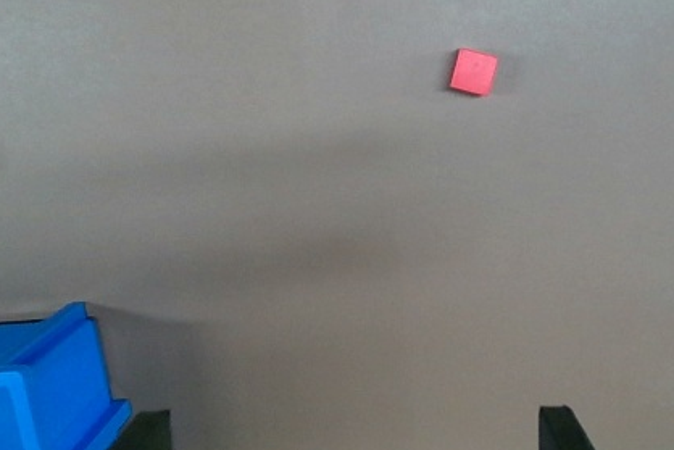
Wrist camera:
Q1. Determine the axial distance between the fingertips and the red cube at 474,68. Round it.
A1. Approximately 0.40 m.

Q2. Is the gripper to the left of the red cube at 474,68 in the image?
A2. Yep.

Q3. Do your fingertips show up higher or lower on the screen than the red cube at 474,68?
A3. Lower.

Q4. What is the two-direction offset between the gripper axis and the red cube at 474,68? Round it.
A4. Right by 0.08 m / up by 0.12 m.

